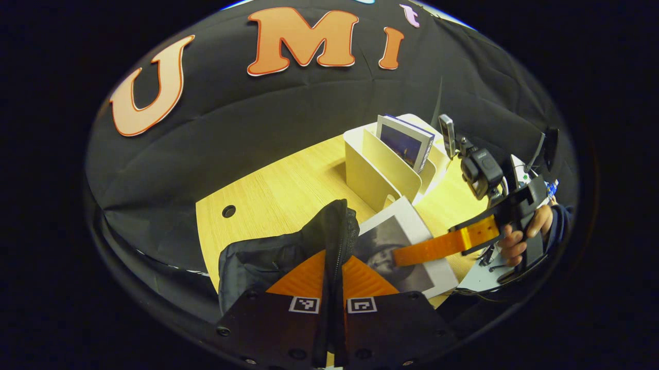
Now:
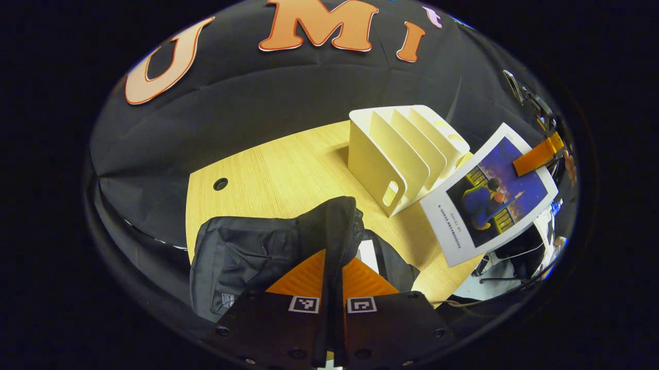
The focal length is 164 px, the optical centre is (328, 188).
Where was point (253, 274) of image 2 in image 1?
hidden
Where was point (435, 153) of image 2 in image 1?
[424, 161]
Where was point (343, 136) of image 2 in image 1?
[338, 152]
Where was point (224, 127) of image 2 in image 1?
[224, 156]
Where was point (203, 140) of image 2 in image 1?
[204, 169]
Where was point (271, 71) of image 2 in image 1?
[261, 97]
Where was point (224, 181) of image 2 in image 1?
[232, 208]
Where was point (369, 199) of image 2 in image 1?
[370, 211]
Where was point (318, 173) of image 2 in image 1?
[320, 192]
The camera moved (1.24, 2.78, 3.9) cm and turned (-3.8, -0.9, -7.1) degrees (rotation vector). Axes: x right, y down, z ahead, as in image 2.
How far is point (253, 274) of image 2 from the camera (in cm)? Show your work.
Match in image 1: hidden, so can't triangulate
Depth ≈ 25.0 cm
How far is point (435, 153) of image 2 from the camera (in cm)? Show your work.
Match in image 1: (424, 161)
Lens distortion: too large to triangulate
Depth ≈ 35.2 cm
